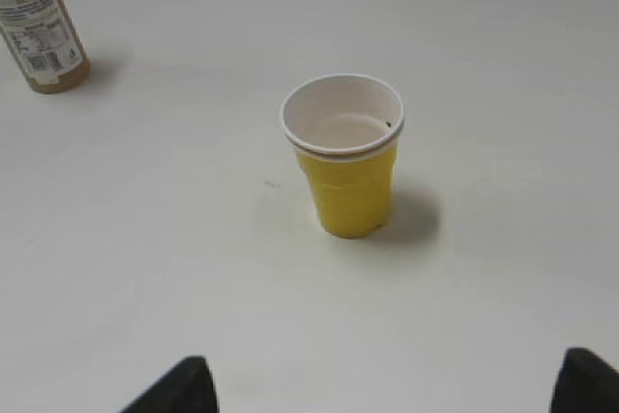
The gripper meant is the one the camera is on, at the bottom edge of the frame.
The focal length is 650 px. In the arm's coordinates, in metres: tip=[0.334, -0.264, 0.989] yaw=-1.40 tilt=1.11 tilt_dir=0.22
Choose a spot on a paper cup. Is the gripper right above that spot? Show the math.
Paper cup: pixel (346, 156)
Spot straight below the gripper: below the image
Offset right in the image ≈ -0.030 m
Offset up in the image ≈ 0.213 m
Image right, in the arm's axes = (cos(yaw), sin(yaw)) = (cos(-1.40), sin(-1.40)) = (0.170, -0.985)
Image up, in the arm's axes = (-sin(yaw), cos(yaw)) = (0.985, 0.170)
Move = offset right × image right + offset up × image up = -0.030 × (0.170, -0.985) + 0.213 × (0.985, 0.170) = (0.205, 0.066) m
New position = tip + move = (0.334, -0.264) + (0.205, 0.066) = (0.539, -0.198) m
Length of the move = √(0.205² + 0.066²) = 0.215 m
Lined up (within 0.02 m)? 0.215 ≥ 0.02, so no
